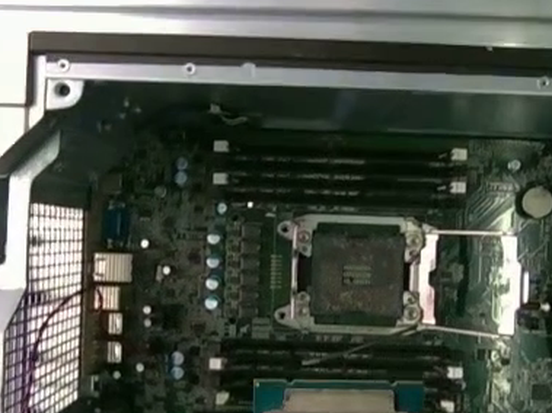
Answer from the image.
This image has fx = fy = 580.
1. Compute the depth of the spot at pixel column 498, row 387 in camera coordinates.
361 millimetres
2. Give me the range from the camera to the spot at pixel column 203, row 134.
370 millimetres
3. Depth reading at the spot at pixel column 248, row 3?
404 millimetres
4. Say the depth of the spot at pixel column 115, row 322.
359 millimetres
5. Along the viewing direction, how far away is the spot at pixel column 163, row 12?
406 millimetres
